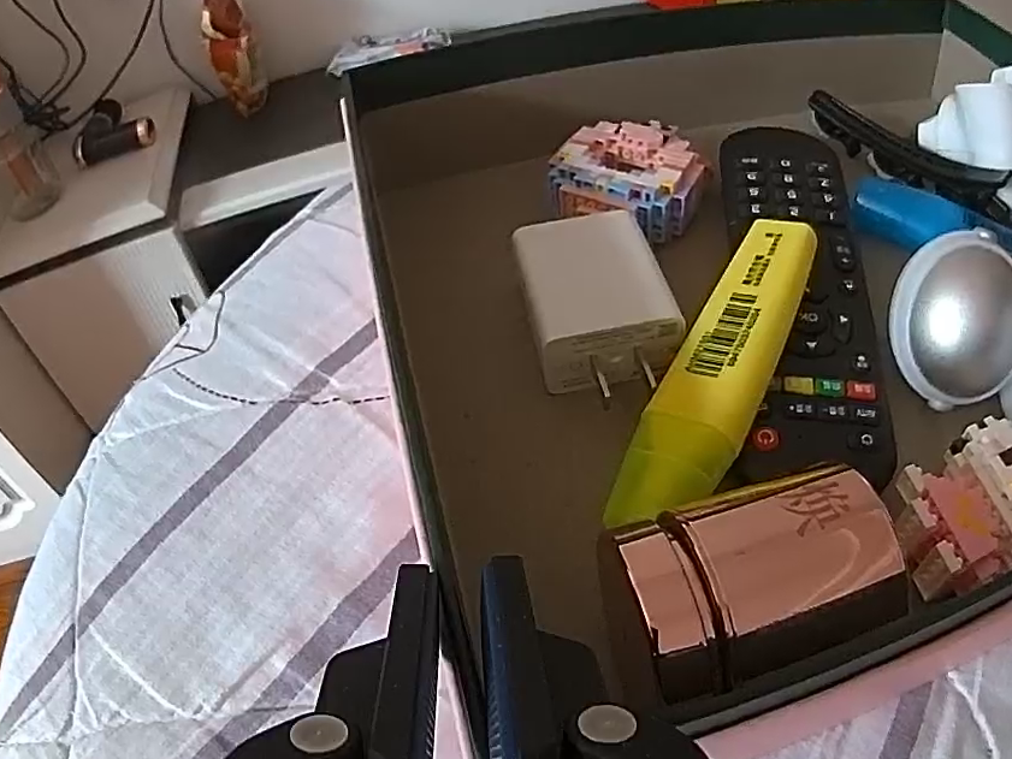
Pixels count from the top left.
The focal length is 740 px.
If the image were cropped to keep only x < width / 2, would the black remote at [826, 404] be cut out?
Options: yes | no
=> yes
Sweeping the white charger at [604, 318] away from the black remote at [826, 404] means moving it which way in the image, right or left?
Options: left | right
=> left
Is the yellow highlighter at [698, 415] most distant from the right or left edge of the photo?
Options: left | right
=> left
